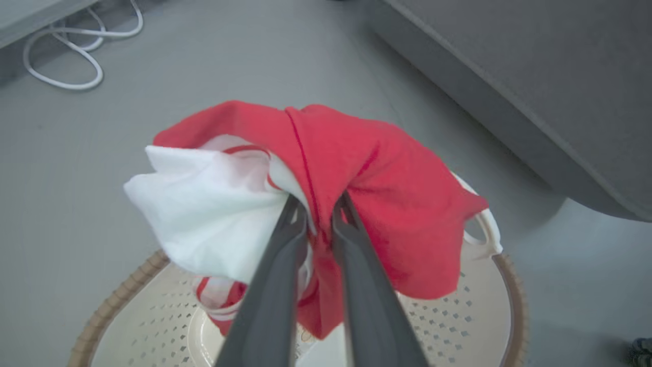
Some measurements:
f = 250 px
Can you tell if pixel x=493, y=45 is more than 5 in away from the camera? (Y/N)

Y.

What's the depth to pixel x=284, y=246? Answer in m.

Its depth is about 0.070 m.

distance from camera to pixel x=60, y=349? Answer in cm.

Around 25.5 cm.

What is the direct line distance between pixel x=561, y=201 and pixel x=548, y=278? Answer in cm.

About 13.3 cm apart.

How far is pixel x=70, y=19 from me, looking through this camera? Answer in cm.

Pixel x=70, y=19 sits about 38.1 cm away.

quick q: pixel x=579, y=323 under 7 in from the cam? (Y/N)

N.

